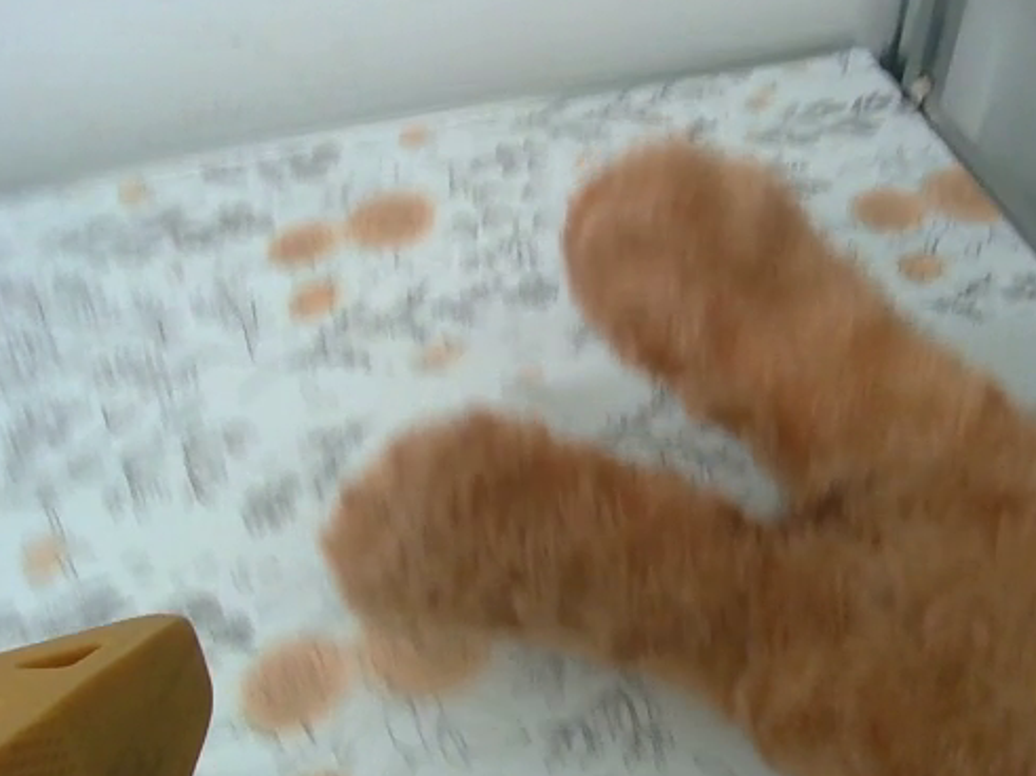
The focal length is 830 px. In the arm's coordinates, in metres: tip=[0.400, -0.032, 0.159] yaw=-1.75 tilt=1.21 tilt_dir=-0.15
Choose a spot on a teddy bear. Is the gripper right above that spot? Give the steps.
Teddy bear: at (868, 629)
Where the gripper would land: below the picture
Error right in the picture: about 0.046 m
Error up in the picture: about 0.038 m
Picture right, in the arm's axes = (cos(yaw), sin(yaw)) = (cos(-1.75), sin(-1.75)) = (-0.178, -0.984)
Picture up, in the arm's axes = (-sin(yaw), cos(yaw)) = (0.984, -0.178)
Move = error right * picture right + error up * picture up = 0.046 * (-0.178, -0.984) + 0.038 * (0.984, -0.178) = (0.029, -0.052) m
Target = tip + move = (0.400, -0.032) + (0.029, -0.052) = (0.429, -0.084) m
Distance to move = sqrt(0.029^2 + (-0.052)^2) = 0.060 m
Lined up (within 0.02 m)? 0.060 >= 0.02, so no
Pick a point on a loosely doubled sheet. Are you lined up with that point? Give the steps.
Loosely doubled sheet: at (193, 340)
Where the gripper would land: below the picture
Error right in the picture: about -0.186 m
Error up in the picture: about 0.197 m
Picture right, in the arm's axes = (cos(yaw), sin(yaw)) = (cos(-1.75), sin(-1.75)) = (-0.178, -0.984)
Picture up, in the arm's axes = (-sin(yaw), cos(yaw)) = (0.984, -0.178)
Move = error right * picture right + error up * picture up = -0.186 * (-0.178, -0.984) + 0.197 * (0.984, -0.178) = (0.227, 0.148) m
Target = tip + move = (0.400, -0.032) + (0.227, 0.148) = (0.627, 0.116) m
Distance to move = sqrt(0.227^2 + 0.148^2) = 0.271 m
Lined up (within 0.02 m)? 0.271 >= 0.02, so no
